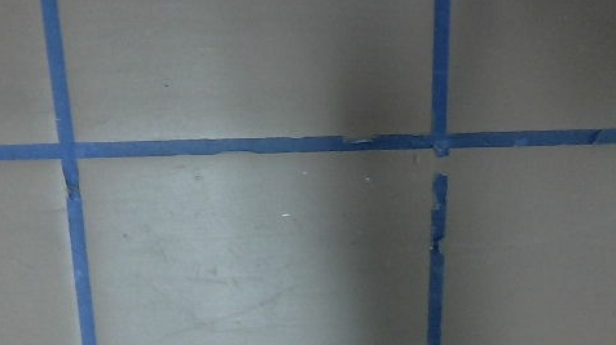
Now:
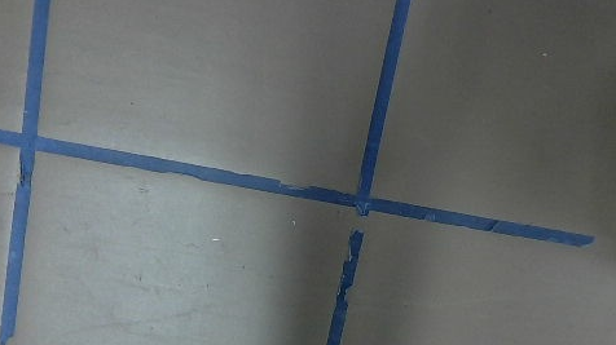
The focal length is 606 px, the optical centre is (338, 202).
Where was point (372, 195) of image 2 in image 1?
[449, 131]
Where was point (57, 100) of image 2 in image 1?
[86, 97]
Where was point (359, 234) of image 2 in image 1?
[442, 178]
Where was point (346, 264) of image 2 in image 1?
[433, 213]
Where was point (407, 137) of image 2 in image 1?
[477, 57]
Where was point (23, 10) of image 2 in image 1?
[28, 6]
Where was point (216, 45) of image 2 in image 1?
out of view
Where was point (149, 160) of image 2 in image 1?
[197, 143]
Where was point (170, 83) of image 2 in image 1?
[201, 52]
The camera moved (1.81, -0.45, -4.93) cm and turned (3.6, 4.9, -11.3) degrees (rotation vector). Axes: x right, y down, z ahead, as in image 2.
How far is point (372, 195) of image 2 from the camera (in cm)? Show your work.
In image 1: (449, 131)
Lens distortion: small
Without the rotation = (449, 131) rotated by (-3.6, -4.9, 11.3) degrees = (404, 187)
Parallax in x = 404 - 372 = 32 px
Pixels from centre = 404 - 338 = 66 px
Depth = (focal length * move right - pixels from centre * move ahead) / parallax = (606 * 1.81 - 66 * (-4.93)) / 32 = (1096.86 - (-325.38)) / 32 = 1422.24 / 32 = 44.4 cm
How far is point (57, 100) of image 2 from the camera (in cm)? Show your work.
In image 1: (86, 97)
Lens distortion: small
Without the rotation = (86, 97) rotated by (-3.6, -4.9, 11.3) degrees = (49, 79)
Parallax in y = 79 - 100 = -21 px
Pixels from centre = 79 - 202 = -123 px
Depth = (focal length * move down - pixels from centre * move ahead) / parallax = (606 * (-0.45) - (-123) * (-4.93)) / (-21) = (-272.7 - 606.39) / (-21) = -879.09 / (-21) = 41.9 cm
